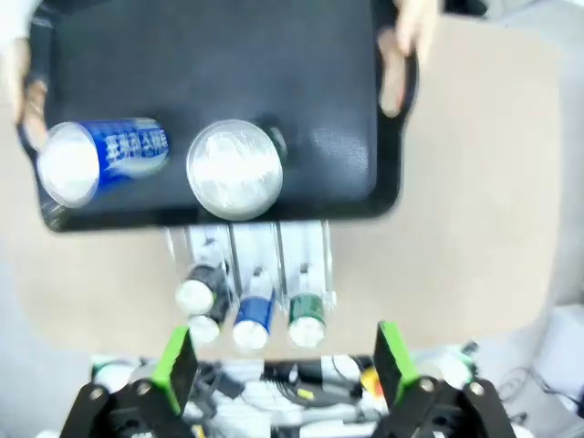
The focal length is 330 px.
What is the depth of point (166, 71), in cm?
33.2
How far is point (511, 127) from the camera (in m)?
0.465
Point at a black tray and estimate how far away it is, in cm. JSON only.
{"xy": [155, 73], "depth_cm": 33.3}
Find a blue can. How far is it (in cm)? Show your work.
Pixel: (252, 326)
Edge pixels: (240, 307), (272, 313)
Apparent size = √((272 − 240)² + (313 − 307)²) = 33 px
Physical size ≈ 4.5 cm
Depth = focal length × physical size / apparent size = 330 × 4.5 / 33 = 45.0 cm
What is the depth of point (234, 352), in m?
0.598
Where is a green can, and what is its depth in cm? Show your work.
Pixel: (307, 328)
Edge pixels: (288, 320), (324, 320)
Apparent size = 324 − 288 = 36 px
Physical size ≈ 4.6 cm
Depth = focal length × physical size / apparent size = 330 × 4.6 / 36 = 42.2 cm
